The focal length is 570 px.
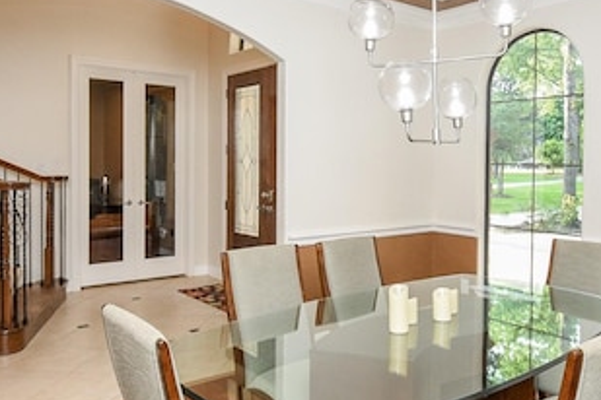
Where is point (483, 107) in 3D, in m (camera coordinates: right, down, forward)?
(1.44, -0.73, 4.37)

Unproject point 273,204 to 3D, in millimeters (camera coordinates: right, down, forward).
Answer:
(-247, 38, 5534)

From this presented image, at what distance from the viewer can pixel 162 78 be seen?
21.2ft

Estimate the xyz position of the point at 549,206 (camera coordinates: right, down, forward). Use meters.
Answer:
(1.80, 0.05, 4.02)

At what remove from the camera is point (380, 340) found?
7.38 ft

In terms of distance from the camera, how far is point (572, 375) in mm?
1276

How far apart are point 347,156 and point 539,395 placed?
2.17 meters

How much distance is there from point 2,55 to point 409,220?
4116 mm

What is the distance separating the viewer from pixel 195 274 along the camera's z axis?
6795 mm

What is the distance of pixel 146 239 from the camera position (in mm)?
6484

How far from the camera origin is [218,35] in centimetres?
647

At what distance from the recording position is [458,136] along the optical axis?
424 centimetres

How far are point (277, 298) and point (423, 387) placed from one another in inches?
50.4

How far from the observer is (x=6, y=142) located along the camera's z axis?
5601 mm

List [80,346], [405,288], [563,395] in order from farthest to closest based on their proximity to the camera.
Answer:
[80,346], [405,288], [563,395]

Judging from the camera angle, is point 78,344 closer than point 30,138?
Yes

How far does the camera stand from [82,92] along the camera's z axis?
5.98m

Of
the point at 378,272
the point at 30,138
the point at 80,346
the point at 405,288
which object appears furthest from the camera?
the point at 30,138

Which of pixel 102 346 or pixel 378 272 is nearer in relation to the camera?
pixel 378 272

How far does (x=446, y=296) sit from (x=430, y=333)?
0.26 meters

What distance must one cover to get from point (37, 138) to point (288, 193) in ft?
10.3

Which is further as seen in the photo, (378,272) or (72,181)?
(72,181)

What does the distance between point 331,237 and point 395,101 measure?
1.97m
